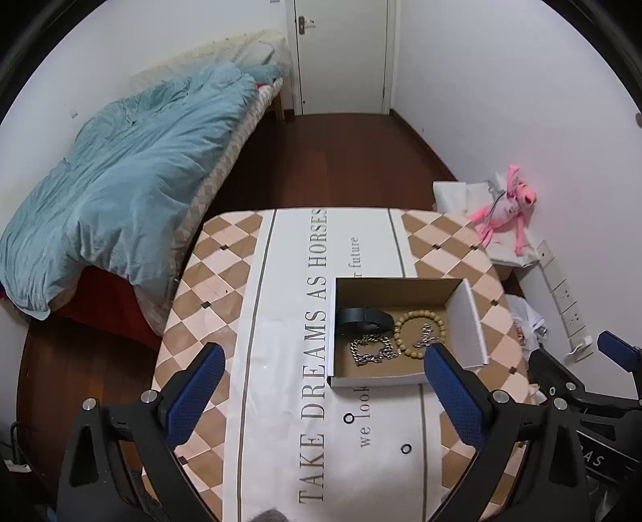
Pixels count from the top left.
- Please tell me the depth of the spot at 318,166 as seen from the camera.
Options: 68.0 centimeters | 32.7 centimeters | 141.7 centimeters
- 141.7 centimeters
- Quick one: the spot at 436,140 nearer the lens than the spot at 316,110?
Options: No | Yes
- Yes
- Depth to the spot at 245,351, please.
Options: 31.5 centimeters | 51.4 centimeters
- 31.5 centimeters
